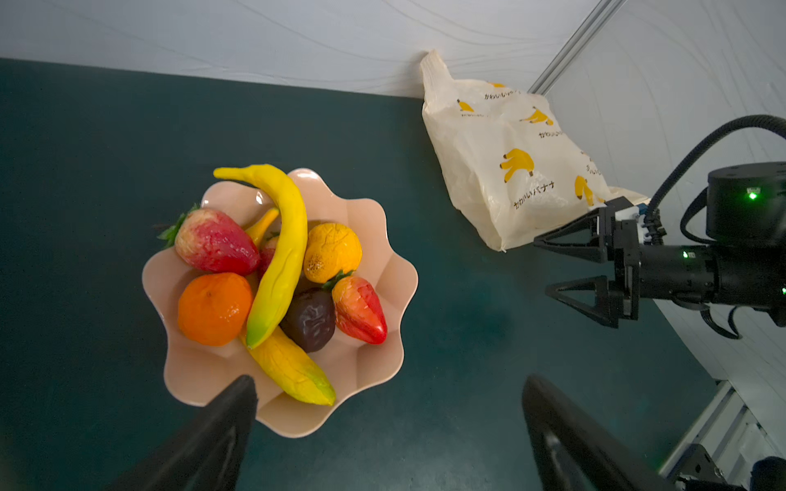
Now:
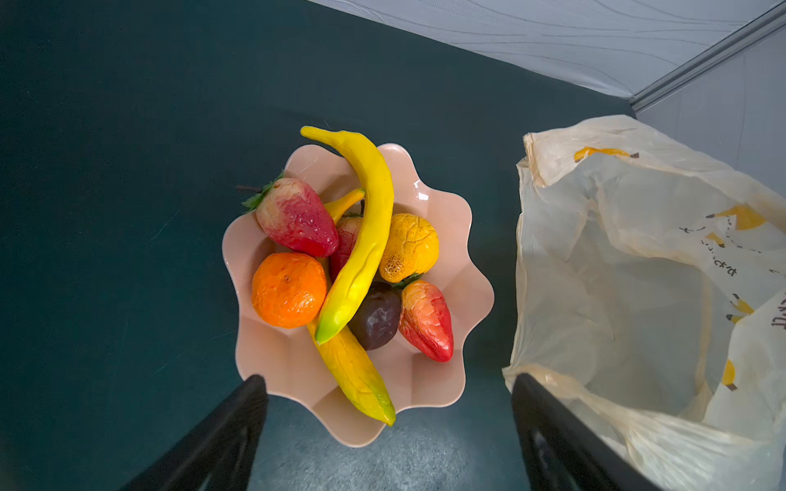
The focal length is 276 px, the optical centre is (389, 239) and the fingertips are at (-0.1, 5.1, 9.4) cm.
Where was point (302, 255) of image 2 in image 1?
[224, 273]
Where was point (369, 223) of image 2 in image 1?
[284, 232]
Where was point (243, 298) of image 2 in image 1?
[169, 325]
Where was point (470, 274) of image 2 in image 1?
[396, 262]
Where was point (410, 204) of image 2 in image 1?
[331, 216]
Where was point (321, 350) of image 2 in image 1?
[257, 358]
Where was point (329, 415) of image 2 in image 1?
[273, 416]
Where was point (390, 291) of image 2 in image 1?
[320, 291]
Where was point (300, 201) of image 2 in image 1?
[212, 224]
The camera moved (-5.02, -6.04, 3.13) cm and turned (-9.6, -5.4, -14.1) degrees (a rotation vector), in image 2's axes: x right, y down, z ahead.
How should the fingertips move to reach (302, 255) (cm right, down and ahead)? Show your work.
Same point in image 1: (224, 273)
Lens distortion: small
Corrected for the turn = (224, 273) rotated by (9.6, 5.4, 14.1) degrees = (259, 190)
Parallax in y = 190 - 255 = -65 px
Pixels from centre = 190 - 239 = -49 px
Depth = (focal length * move down - pixels from centre * move ahead) / parallax = (276 * (-6.04) - (-49) * 3.13) / (-65) = (-1667.04 - (-153.37)) / (-65) = -1513.67 / (-65) = 23.3 cm
Right of the camera = (x - centre x) * depth / focal length = (302 - 389) * 23.3 / 276 = -7.3 cm
Down from the camera = (y - centre y) * depth / focal length = (255 - 239) * 23.3 / 276 = 1.4 cm
Offset = (right, down, depth) - fingertips = (-7.3, 1.4, 23.3) - (-0.1, 5.1, 9.4) = (-7.2, -3.7, 13.9) cm
If I closed now, would that point be between the fingertips? no
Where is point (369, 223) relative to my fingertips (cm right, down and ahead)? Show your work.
Same point in image 1: (284, 232)
Lens distortion: small
Corrected for the turn = (284, 232) rotated by (9.6, 5.4, 14.1) degrees = (321, 164)
Parallax in y = 164 - 223 = -59 px
Pixels from centre = 164 - 239 = -75 px
Depth = (focal length * move down - pixels from centre * move ahead) / parallax = (276 * (-6.04) - (-75) * 3.13) / (-59) = (-1667.04 - (-234.75)) / (-59) = -1432.29 / (-59) = 24.3 cm
Right of the camera = (x - centre x) * depth / focal length = (369 - 389) * 24.3 / 276 = -1.8 cm
Down from the camera = (y - centre y) * depth / focal length = (223 - 239) * 24.3 / 276 = -1.4 cm
Offset = (right, down, depth) - fingertips = (-1.8, -1.4, 24.3) - (-0.1, 5.1, 9.4) = (-1.7, -6.5, 14.9) cm
If I closed now, would that point be between the fingertips? no
